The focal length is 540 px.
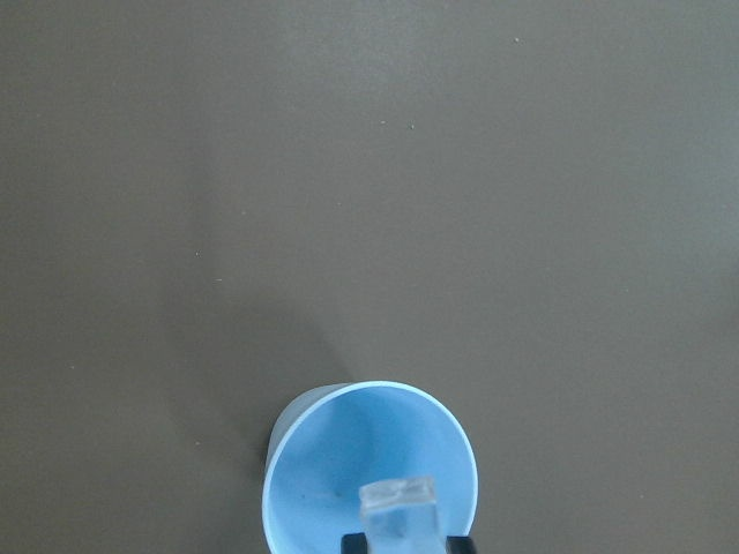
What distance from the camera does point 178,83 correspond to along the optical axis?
10.20 inches

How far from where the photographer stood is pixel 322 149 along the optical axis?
0.276 metres

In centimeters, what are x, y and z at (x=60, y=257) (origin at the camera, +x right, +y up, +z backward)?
(-13.8, 1.0, -23.9)

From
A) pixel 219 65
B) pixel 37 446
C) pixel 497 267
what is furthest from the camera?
pixel 497 267

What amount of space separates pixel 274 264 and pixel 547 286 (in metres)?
0.154

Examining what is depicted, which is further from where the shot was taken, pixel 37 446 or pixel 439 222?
pixel 439 222

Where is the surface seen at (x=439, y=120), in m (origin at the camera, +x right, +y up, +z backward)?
(0.038, 0.088, -0.295)

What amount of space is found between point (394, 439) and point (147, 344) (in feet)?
0.396

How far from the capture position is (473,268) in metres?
0.294

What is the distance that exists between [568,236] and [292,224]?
16.0 cm

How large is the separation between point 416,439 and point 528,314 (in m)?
0.111

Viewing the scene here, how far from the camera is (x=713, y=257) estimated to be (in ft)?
1.114

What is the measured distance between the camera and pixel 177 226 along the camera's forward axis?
253 mm

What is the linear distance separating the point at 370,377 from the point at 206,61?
0.580 feet

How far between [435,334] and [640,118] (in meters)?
0.192

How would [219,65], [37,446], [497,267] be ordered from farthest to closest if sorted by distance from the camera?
[497,267] > [219,65] > [37,446]

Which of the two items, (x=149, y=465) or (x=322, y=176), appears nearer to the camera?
(x=149, y=465)

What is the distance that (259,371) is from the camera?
0.258 metres

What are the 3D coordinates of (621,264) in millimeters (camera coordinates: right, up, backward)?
(150, 9, -320)

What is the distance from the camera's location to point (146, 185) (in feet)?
0.823

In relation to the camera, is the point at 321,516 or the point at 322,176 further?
the point at 322,176

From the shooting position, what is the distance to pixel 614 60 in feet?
1.088

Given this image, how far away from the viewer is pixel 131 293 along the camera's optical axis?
9.66 inches
